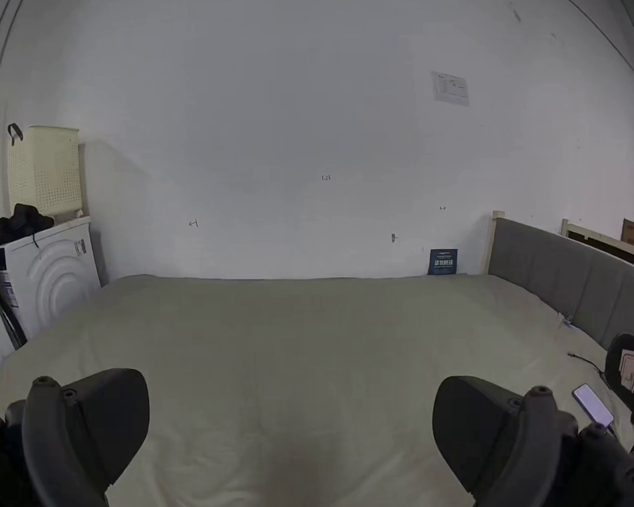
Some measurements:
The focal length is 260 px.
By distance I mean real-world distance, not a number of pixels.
| line length pixel [284, 171] to pixel [473, 191] | 1000 mm |
| measured distance pixel [480, 278] to pixel [265, 63] | 1495 mm |
| pixel [348, 469] camera distance | 335 mm |
| distance from camera to pixel [96, 258] | 1148 mm |
